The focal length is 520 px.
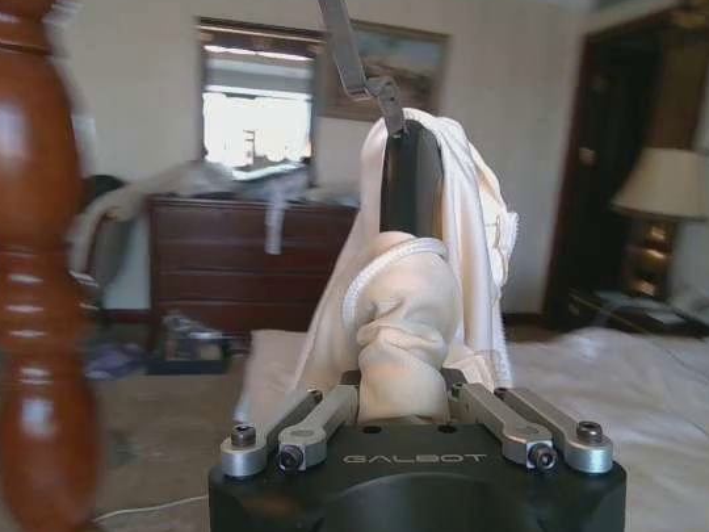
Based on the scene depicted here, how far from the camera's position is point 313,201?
3032mm

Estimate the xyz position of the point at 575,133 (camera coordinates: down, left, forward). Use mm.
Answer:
(-934, -1559, 3573)

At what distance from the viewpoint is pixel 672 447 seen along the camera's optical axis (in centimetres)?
113.3

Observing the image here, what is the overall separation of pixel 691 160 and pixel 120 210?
8.912ft

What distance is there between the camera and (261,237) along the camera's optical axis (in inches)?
117.08

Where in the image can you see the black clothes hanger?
(411, 183)

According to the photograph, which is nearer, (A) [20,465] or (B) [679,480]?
(A) [20,465]

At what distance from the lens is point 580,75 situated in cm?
352.2

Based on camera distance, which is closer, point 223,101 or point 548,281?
point 223,101

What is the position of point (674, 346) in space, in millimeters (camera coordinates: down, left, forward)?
(260, -1037, 1636)

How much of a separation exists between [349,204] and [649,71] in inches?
86.71

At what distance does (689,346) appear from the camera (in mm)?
1664

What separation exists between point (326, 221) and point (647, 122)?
226.6 cm

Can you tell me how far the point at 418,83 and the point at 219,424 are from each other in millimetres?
2439

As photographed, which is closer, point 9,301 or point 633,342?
point 9,301

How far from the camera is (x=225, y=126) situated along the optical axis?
3218mm

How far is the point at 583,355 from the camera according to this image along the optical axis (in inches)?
68.24

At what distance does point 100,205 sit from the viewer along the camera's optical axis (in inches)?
101.09
